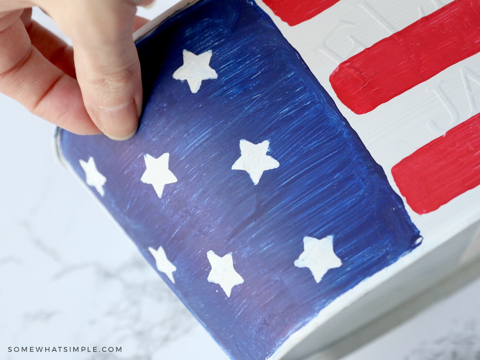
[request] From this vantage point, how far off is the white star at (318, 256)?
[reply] Approximately 28.8 centimetres.
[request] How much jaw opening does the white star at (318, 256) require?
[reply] Around 1.6 centimetres, I'd say.
